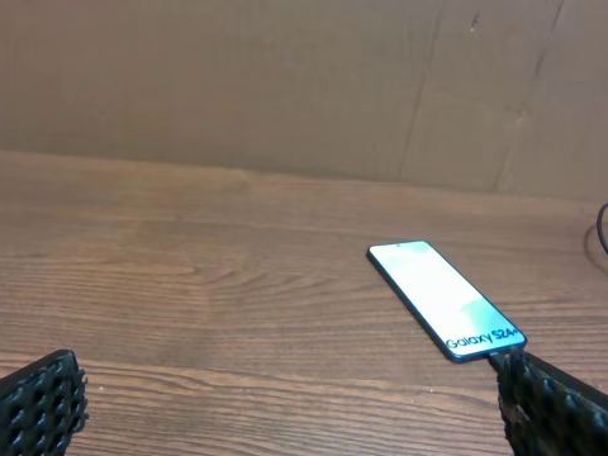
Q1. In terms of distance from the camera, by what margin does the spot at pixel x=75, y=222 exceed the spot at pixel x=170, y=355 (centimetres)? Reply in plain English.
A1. About 14.3 cm further away.

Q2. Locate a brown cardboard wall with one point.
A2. x=255, y=75

